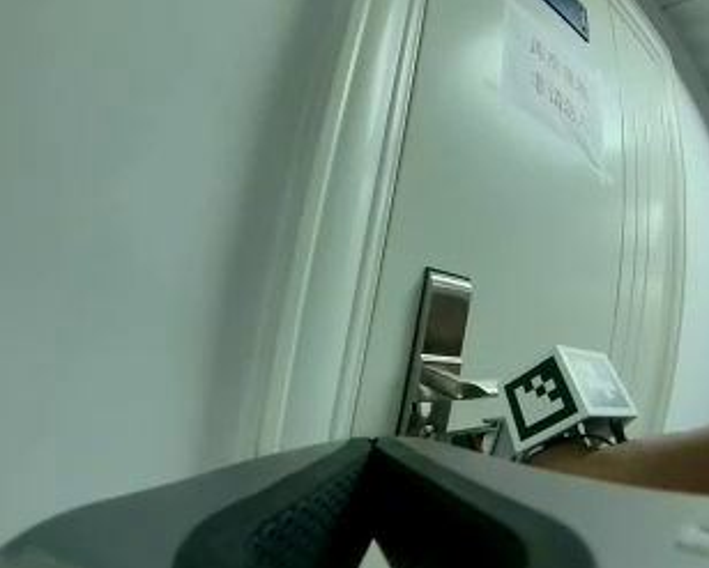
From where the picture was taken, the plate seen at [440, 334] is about 40 cm away.
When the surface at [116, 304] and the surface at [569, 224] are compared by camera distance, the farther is the surface at [569, 224].
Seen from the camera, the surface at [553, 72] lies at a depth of 50 cm.
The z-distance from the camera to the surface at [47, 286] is 23 cm.
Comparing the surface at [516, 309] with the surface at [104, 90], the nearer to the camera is the surface at [104, 90].
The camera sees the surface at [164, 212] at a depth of 27 cm.
